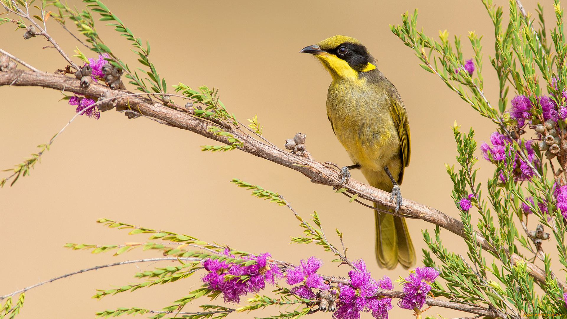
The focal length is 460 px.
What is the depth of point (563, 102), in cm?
18.3
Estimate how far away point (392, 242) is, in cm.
31.6
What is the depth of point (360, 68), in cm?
32.1
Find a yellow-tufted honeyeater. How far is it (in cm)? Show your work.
Position in the image: (370, 134)
Endpoints: (343, 37), (406, 267)
Apparent size = √((406 − 343)² + (267 − 37)²) = 238 px
True size ≈ 16.5 cm
Distance from the camera = focal length × true size / apparent size = 460 × 16.5 / 238 = 31.9 cm
